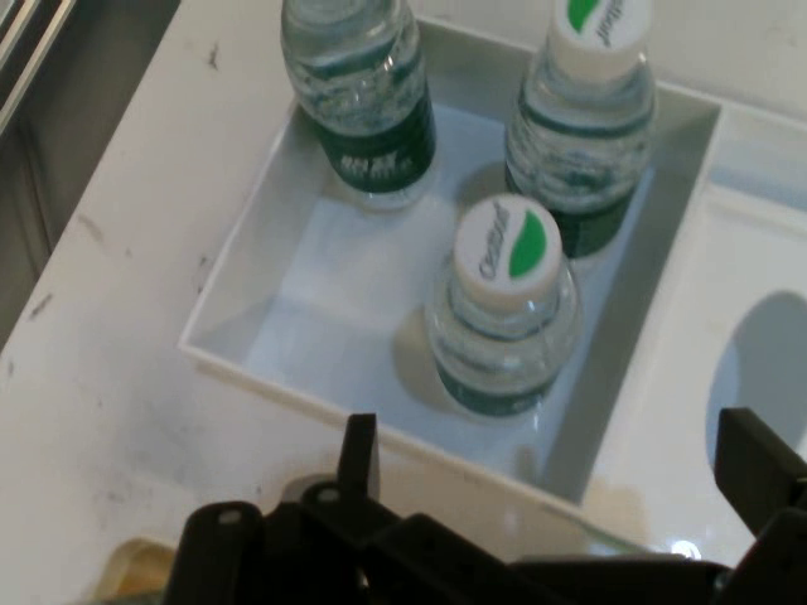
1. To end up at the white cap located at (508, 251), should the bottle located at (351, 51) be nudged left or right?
right
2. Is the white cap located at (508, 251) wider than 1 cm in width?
Yes
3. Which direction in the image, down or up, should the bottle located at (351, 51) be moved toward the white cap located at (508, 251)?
down
